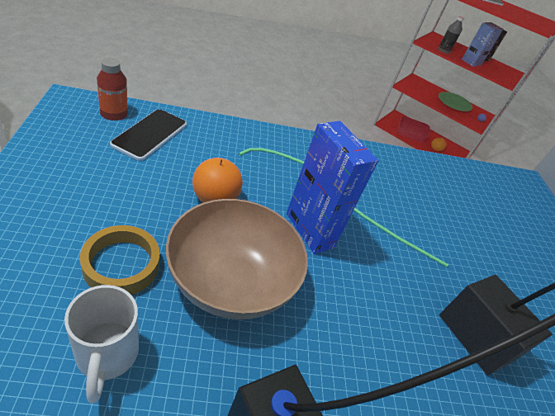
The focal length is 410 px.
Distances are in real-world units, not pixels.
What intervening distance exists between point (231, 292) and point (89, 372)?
205mm

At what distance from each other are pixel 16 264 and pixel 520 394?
65.1cm

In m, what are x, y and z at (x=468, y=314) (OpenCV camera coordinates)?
(0.246, 0.138, 0.549)

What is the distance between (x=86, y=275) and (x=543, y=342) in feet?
2.043

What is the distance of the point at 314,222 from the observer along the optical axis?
60.2 centimetres

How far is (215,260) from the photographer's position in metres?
0.568

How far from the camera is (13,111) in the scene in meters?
1.968

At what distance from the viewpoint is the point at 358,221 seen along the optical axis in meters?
0.693

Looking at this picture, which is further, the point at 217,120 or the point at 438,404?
the point at 217,120

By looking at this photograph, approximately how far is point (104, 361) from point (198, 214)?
0.222 meters

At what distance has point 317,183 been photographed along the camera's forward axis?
0.575 meters

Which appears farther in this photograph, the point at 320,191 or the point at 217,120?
the point at 217,120

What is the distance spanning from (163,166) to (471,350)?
1.727ft

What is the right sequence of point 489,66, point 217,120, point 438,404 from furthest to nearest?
point 489,66, point 217,120, point 438,404

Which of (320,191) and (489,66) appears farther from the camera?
(489,66)

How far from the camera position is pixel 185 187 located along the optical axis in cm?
65.8

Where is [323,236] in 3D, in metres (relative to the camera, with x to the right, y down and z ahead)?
(0.065, 0.041, 0.594)

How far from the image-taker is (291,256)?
0.561 m

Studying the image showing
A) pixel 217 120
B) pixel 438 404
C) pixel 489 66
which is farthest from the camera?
pixel 489 66

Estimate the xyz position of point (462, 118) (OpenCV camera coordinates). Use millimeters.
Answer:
(1005, -489, 2320)

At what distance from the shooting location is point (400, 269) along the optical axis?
0.639m

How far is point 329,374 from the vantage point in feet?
1.627

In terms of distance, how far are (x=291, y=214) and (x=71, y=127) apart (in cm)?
40.8
